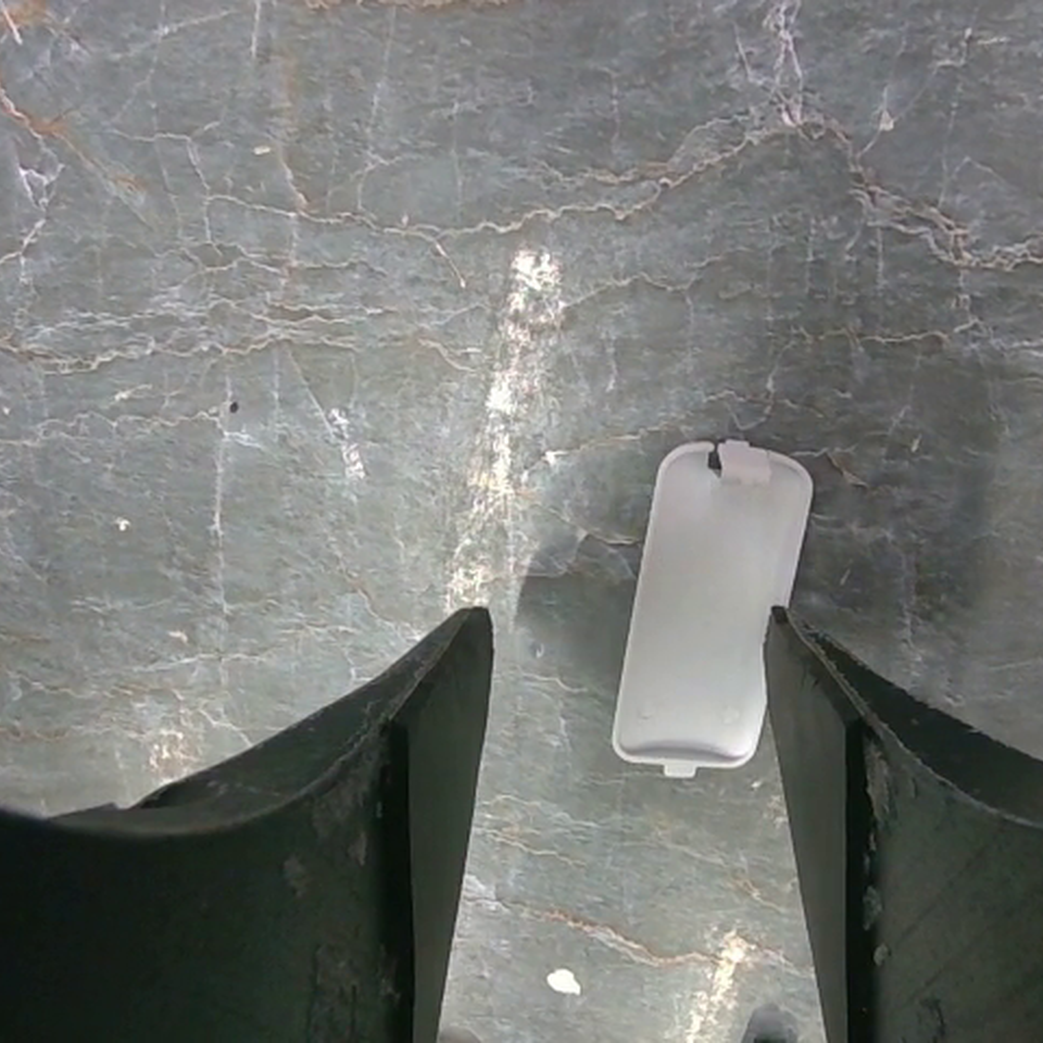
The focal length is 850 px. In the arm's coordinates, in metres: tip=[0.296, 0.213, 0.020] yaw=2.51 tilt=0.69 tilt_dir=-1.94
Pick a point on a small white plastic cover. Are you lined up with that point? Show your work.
Small white plastic cover: pixel (724, 533)
Going straight down, the gripper lands at: (635, 609)
Error right in the image ~ 0.017 m
Error up in the image ~ 0.015 m
Image right, in the arm's axes = (cos(yaw), sin(yaw)) = (cos(2.51), sin(2.51)) = (-0.807, 0.590)
Image up, in the arm's axes = (-sin(yaw), cos(yaw)) = (-0.590, -0.807)
Move = error right * image right + error up * image up = 0.017 * (-0.807, 0.590) + 0.015 * (-0.590, -0.807) = (-0.023, -0.002) m
Target = tip + move = (0.296, 0.213) + (-0.023, -0.002) = (0.273, 0.211) m
Distance to move = sqrt((-0.023)**2 + (-0.002)**2) = 0.023 m
Lined up (within 0.02 m)? 0.023 >= 0.02, so no
